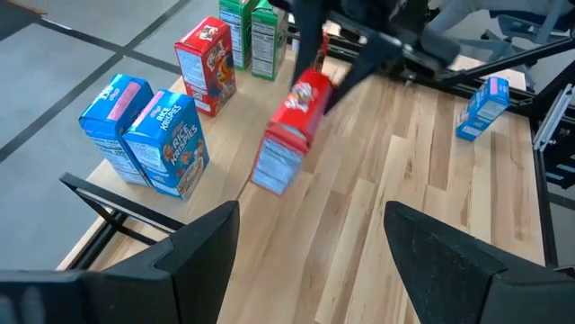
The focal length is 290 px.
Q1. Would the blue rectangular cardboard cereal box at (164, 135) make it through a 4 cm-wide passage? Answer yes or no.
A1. No.

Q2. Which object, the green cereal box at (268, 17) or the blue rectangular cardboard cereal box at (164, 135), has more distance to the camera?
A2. The green cereal box.

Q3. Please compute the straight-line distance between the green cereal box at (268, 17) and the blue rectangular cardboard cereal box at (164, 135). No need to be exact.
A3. 24 cm.

